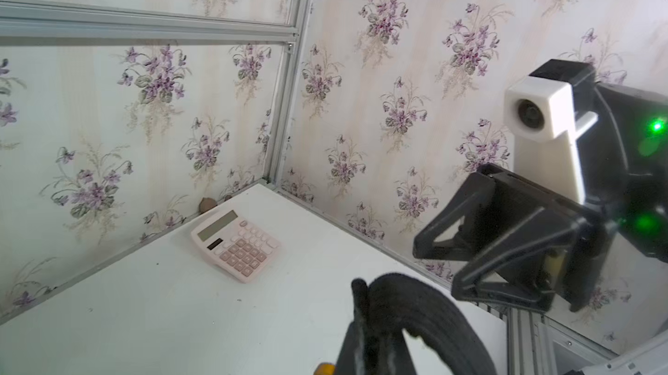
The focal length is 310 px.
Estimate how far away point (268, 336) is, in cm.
51.4
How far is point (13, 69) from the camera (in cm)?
37.1
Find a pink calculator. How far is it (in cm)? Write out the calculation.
Location: (239, 247)
Opposite edges: (201, 222), (265, 265)
Apparent size = √((265 - 201)² + (265 - 222)²) = 77 px
Actual size ≈ 15.2 cm
Depth = focal length × actual size / apparent size = 310 × 15.2 / 77 = 61.2 cm
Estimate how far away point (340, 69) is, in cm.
80.2
